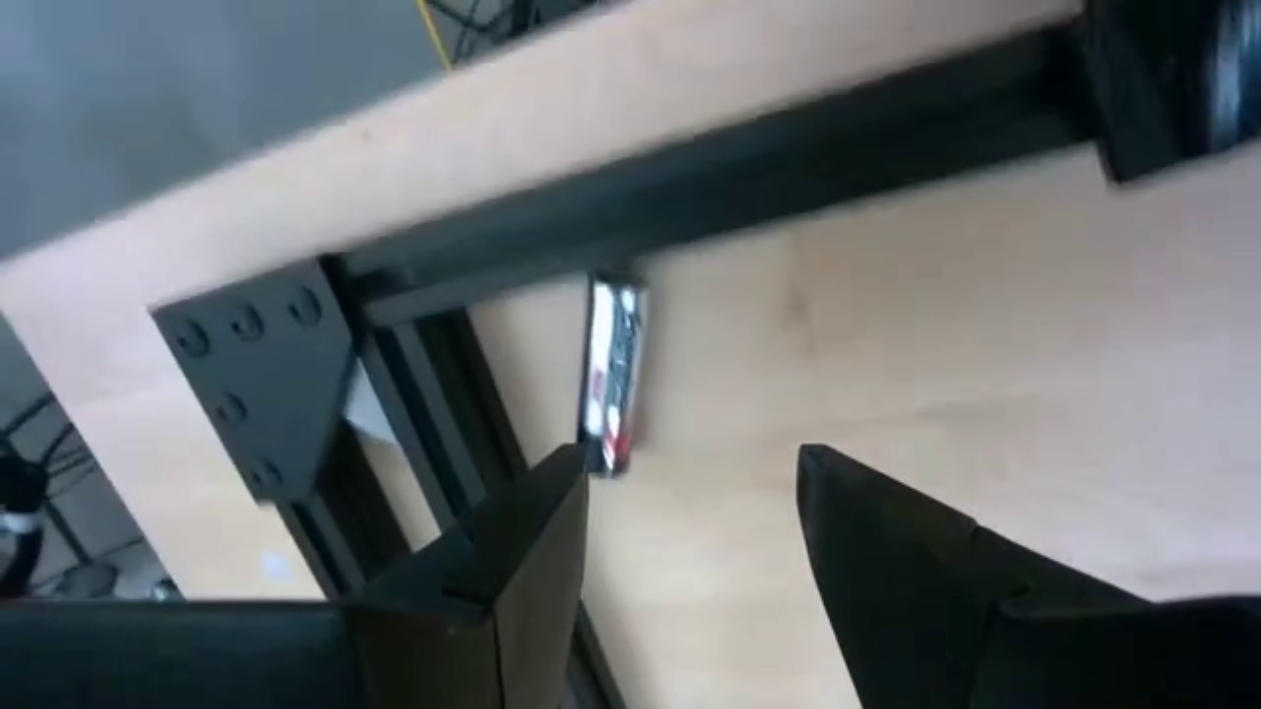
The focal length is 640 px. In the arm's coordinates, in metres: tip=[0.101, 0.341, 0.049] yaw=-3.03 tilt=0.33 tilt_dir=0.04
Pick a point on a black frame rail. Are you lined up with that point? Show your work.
Black frame rail: pixel (749, 168)
Going straight down, the gripper lands at: (740, 389)
Gap right in the picture ≈ 0.003 m
Gap up in the picture ≈ 0.049 m
Picture right, in the arm's axes = (cos(yaw), sin(yaw)) = (cos(-3.03), sin(-3.03)) = (-0.994, -0.111)
Picture up, in the arm's axes = (-sin(yaw), cos(yaw)) = (0.111, -0.994)
Move = gap right * picture right + gap up * picture up = 0.003 * (-0.994, -0.111) + 0.049 * (0.111, -0.994) = (0.002, -0.049) m
Goal = tip + move = (0.101, 0.341) + (0.002, -0.049) = (0.103, 0.292) m
Distance to move = sqrt(0.002^2 + (-0.049)^2) = 0.049 m
Lined up (within 0.02 m)? 0.049 >= 0.02, so no
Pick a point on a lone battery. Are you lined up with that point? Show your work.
Lone battery: pixel (613, 375)
Going straight down, the gripper lands at: (740, 389)
Gap right in the picture ≈ -0.027 m
Gap up in the picture ≈ 0.004 m
Picture right, in the arm's axes = (cos(yaw), sin(yaw)) = (cos(-3.03), sin(-3.03)) = (-0.994, -0.111)
Picture up, in the arm's axes = (-sin(yaw), cos(yaw)) = (0.111, -0.994)
Move = gap right * picture right + gap up * picture up = -0.027 * (-0.994, -0.111) + 0.004 * (0.111, -0.994) = (0.027, -0.001) m
Goal = tip + move = (0.101, 0.341) + (0.027, -0.001) = (0.128, 0.340) m
Distance to move = sqrt(0.027^2 + (-0.001)^2) = 0.027 m
Lined up (within 0.02 m)? 0.027 >= 0.02, so no
